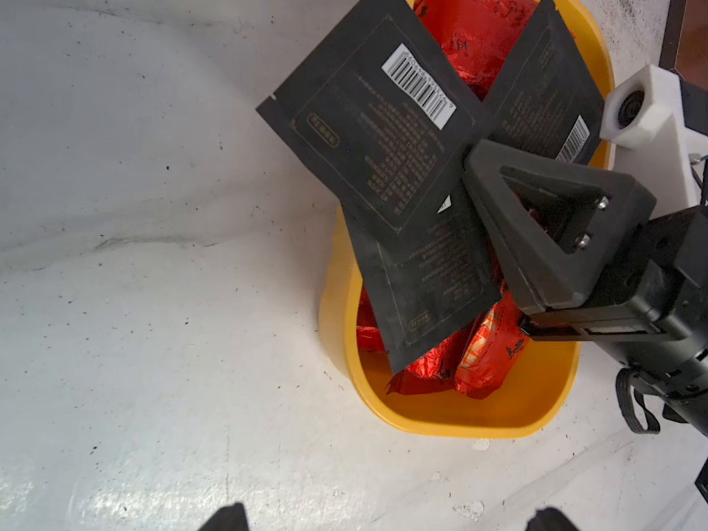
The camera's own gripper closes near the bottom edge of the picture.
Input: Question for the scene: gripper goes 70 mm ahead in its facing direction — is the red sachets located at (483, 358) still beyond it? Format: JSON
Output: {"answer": true}
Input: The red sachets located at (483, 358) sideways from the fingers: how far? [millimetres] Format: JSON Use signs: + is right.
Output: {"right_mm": 52}
